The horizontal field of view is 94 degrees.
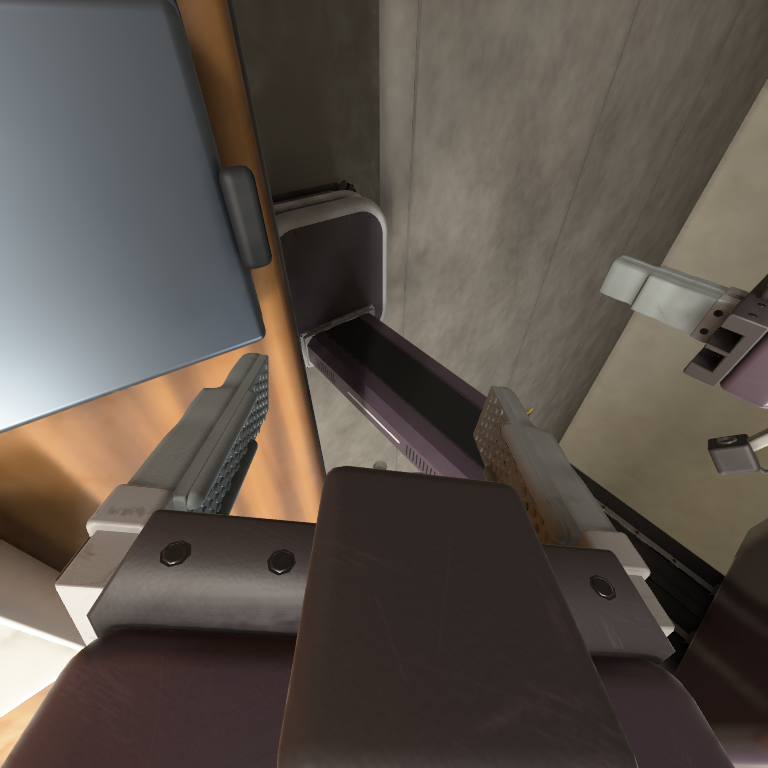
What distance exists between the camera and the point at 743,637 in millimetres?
407

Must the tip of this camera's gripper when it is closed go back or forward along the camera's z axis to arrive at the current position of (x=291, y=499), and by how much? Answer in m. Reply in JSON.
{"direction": "forward", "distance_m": 0.198}

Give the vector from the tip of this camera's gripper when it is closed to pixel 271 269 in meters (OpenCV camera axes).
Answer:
(-0.064, -0.074, 0.053)

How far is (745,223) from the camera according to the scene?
134.73 inches

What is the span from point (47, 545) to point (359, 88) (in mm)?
1202

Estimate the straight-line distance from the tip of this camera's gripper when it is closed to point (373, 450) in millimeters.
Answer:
2073

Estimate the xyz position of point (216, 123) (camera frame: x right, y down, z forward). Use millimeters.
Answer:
(-73, -113, 155)

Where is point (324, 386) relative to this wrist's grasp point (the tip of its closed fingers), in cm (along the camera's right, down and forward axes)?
(-26.1, 0.5, 142.4)

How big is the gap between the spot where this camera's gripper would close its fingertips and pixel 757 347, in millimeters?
231

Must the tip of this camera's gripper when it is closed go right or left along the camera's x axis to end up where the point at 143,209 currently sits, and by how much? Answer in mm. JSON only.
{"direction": "left", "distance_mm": 76}

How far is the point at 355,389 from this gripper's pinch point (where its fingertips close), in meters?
0.744

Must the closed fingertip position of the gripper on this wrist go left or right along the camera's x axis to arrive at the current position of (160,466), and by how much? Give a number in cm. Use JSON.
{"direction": "left", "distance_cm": 5.2}

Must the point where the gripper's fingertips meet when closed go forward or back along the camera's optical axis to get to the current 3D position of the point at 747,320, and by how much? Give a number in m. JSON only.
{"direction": "forward", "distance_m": 0.050}

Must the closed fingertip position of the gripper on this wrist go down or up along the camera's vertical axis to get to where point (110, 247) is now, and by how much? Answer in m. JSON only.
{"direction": "up", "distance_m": 0.051}

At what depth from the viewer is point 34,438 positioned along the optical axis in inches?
7.02

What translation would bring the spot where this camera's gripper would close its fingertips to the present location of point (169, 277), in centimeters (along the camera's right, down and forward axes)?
(-7.7, -4.6, -2.5)

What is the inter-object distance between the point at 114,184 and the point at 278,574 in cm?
12.4

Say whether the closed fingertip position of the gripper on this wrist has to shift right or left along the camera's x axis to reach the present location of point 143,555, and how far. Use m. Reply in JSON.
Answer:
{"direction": "left", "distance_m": 0.038}

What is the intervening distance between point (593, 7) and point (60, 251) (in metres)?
2.081

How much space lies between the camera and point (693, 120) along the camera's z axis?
2495 millimetres
